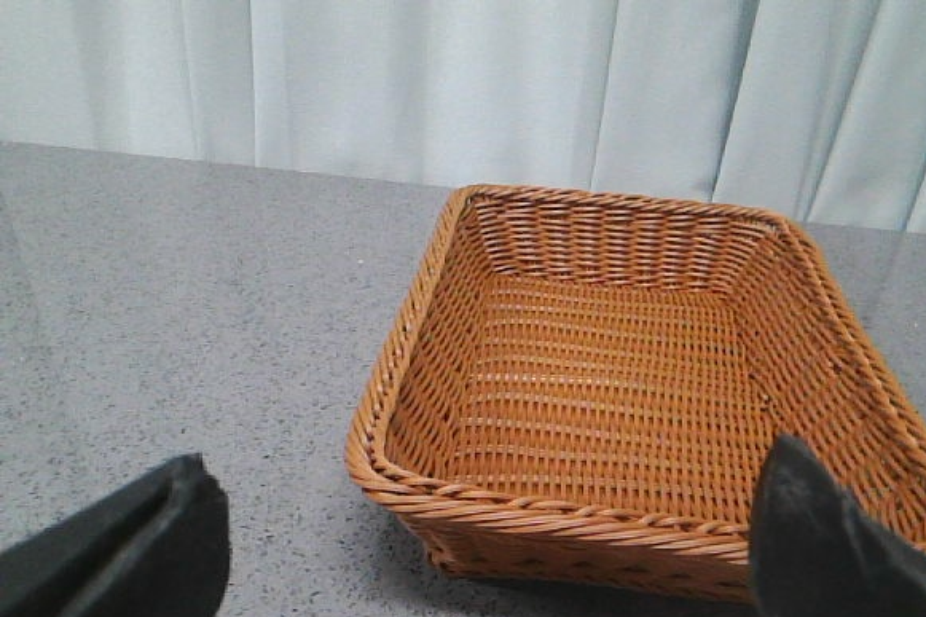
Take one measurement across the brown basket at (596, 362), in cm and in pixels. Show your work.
Physical span ≈ 24.3 cm
Opposite edges: (374, 370), (920, 419)
Apparent span = sqrt((920 - 374)^2 + (419 - 370)^2) = 548 px
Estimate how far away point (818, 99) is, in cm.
68.5
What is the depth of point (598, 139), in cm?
71.2
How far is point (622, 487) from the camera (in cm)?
37.8
